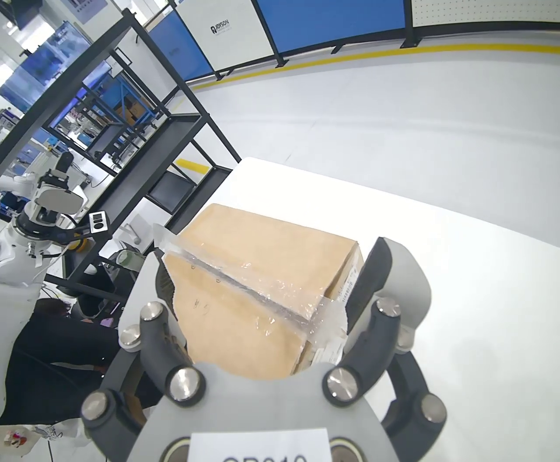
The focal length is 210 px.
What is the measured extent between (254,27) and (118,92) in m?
2.469

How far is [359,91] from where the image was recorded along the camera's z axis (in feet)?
5.178

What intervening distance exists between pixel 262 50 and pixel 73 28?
2796 mm

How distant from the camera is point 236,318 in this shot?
0.282 metres

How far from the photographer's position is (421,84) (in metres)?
1.345

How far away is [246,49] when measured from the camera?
8.259ft

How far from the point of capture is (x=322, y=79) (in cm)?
190.0

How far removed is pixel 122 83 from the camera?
3.163 m

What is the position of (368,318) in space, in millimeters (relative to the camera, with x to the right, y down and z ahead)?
(33, 30, 73)

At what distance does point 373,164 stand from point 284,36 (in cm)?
210.8

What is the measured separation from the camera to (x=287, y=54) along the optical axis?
2332 millimetres

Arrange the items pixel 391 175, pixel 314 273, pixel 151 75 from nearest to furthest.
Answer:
pixel 314 273 < pixel 391 175 < pixel 151 75

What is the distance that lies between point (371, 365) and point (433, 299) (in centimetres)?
34.6

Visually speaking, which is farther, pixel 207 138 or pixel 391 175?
pixel 207 138

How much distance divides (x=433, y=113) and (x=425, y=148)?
305 mm

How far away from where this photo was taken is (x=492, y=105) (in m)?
1.042

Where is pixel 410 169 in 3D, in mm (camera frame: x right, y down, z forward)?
(708, -320, 1061)

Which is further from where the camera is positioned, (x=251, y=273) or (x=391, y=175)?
(x=391, y=175)

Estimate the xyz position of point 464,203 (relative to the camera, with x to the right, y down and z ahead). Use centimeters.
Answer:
(82.7, -12.4, 86.7)

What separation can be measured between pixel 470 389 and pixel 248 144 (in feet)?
6.321

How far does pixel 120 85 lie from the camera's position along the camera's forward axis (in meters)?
3.173

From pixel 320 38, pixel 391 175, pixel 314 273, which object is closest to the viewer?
pixel 314 273

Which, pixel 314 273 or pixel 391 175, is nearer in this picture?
pixel 314 273
